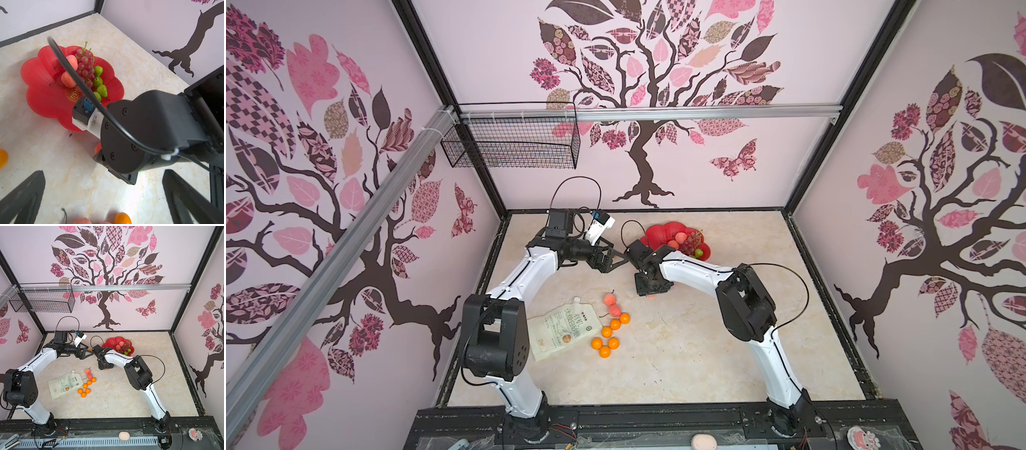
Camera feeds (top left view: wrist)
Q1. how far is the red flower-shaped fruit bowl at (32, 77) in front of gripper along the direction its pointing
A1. approx. 22 centimetres

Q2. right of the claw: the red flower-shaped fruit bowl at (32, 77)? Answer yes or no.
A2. no

